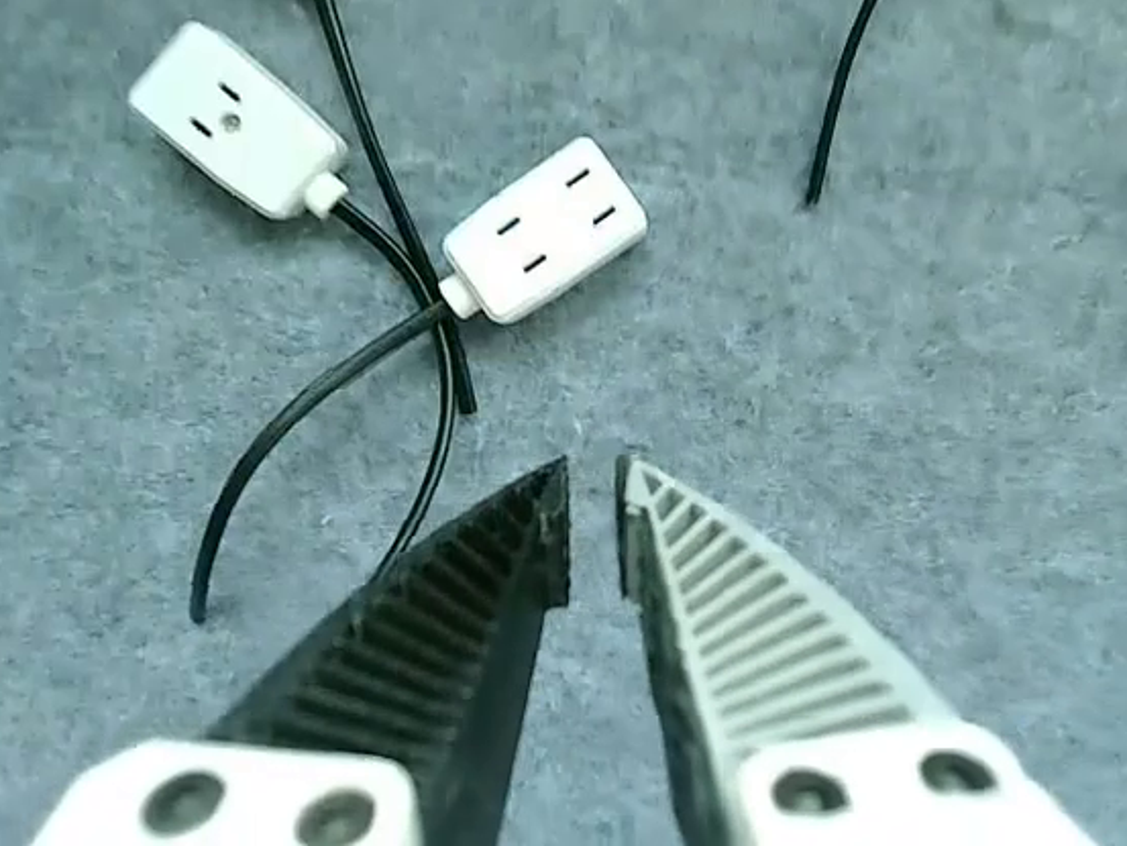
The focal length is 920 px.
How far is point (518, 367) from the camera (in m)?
0.264
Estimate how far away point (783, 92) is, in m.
0.257
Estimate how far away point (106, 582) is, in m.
0.272
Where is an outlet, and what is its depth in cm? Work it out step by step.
Location: (559, 223)
Edge pixels: (449, 298), (622, 180)
Size in pixels = √((622 - 449)² + (298 - 180)²) = 209 px
Actual size ≈ 5.7 cm
Distance from the camera = focal length × actual size / size in pixels = 920 × 5.7 / 209 = 25.1 cm
